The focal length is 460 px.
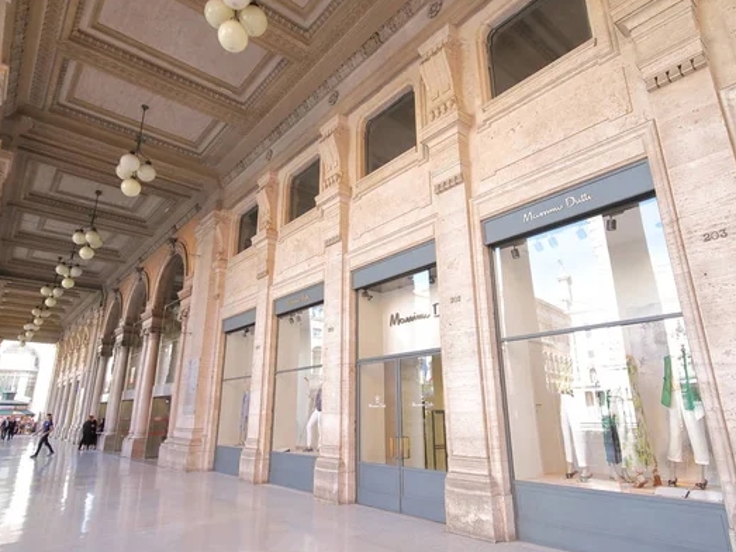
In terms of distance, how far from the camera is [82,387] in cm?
2138

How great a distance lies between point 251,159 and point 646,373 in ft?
30.4

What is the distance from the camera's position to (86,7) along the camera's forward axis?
7.24 metres

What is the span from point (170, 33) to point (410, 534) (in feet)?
27.5

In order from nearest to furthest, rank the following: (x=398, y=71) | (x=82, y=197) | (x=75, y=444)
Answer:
(x=398, y=71), (x=82, y=197), (x=75, y=444)

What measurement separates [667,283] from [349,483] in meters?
4.79

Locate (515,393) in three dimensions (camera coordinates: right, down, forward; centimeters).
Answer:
(164, 131, 513)

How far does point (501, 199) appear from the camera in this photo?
5.38 metres

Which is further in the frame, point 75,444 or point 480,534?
point 75,444

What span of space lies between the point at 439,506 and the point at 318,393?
10.2 feet

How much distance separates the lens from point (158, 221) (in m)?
15.2

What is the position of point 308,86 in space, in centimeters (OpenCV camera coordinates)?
(-114, -365, 882)

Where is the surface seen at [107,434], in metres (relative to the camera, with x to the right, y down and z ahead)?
(-9.22, 5.60, 16.12)

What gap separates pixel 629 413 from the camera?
4.58 m

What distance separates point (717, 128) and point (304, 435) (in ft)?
23.7

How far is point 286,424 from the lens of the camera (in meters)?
8.58

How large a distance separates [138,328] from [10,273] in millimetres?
7794

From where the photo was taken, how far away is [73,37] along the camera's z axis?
7.78 m

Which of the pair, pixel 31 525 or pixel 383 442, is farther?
pixel 383 442

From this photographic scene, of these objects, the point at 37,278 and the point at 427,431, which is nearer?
the point at 427,431

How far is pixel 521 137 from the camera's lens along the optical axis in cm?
536

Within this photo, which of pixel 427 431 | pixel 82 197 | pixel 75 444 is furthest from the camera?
pixel 75 444

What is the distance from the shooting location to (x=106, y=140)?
1073 cm
